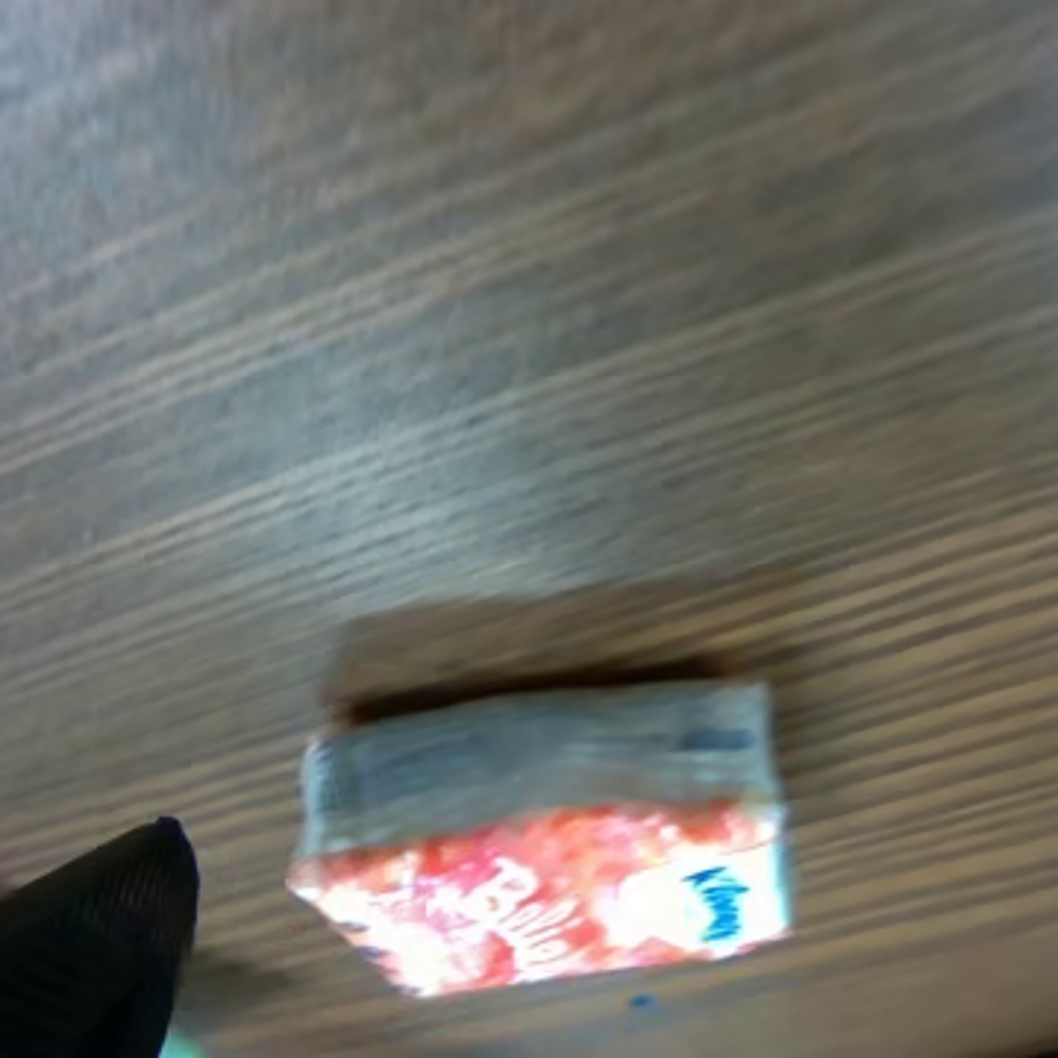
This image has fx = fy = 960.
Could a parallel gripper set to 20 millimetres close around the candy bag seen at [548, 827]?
No
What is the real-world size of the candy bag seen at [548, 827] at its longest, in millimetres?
It's about 71 millimetres long.
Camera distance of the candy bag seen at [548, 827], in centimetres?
Close to 13 centimetres.
